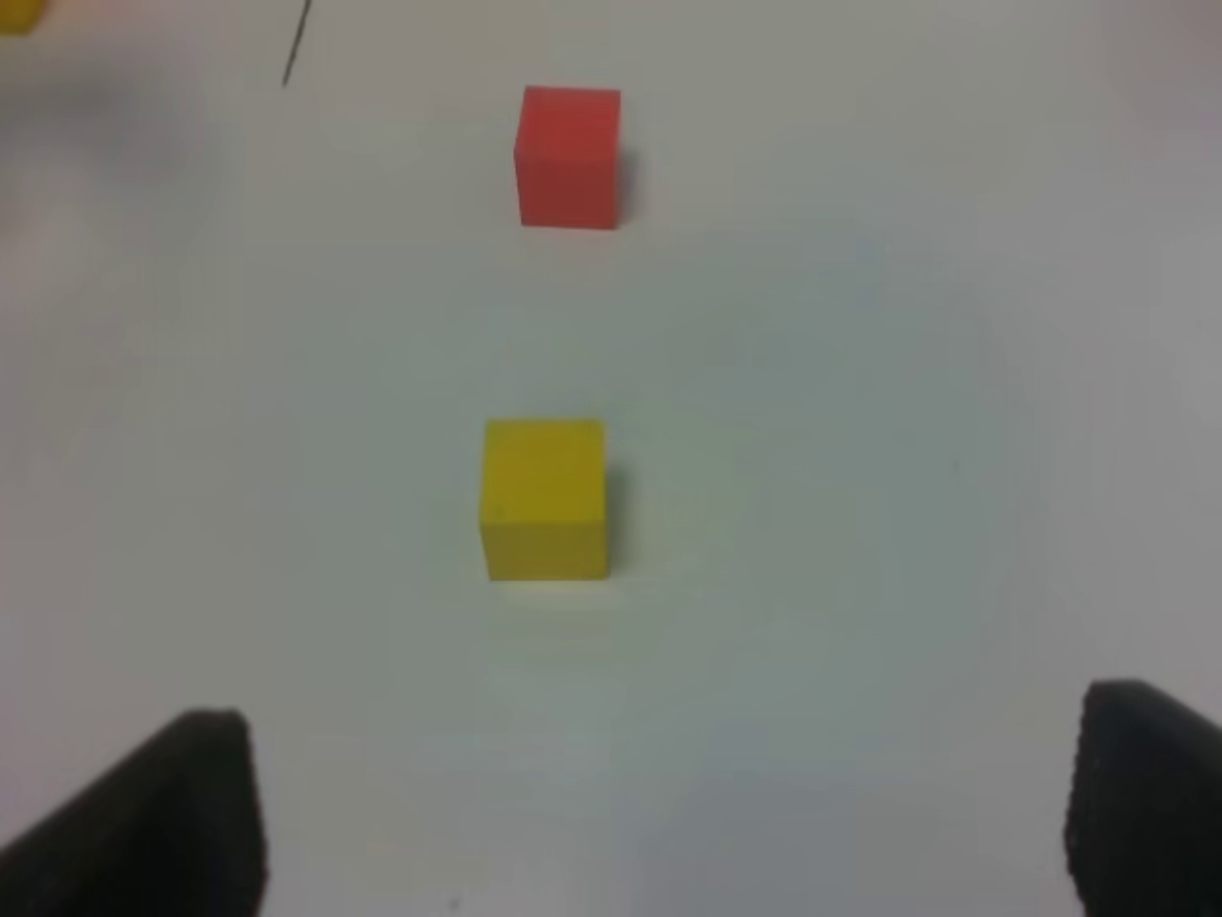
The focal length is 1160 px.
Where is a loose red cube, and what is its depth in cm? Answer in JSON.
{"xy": [571, 155], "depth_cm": 45.1}
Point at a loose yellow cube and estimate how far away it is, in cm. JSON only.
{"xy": [543, 495], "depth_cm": 35.4}
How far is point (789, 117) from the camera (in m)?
0.52
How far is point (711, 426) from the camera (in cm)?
42.2
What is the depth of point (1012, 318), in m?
0.46
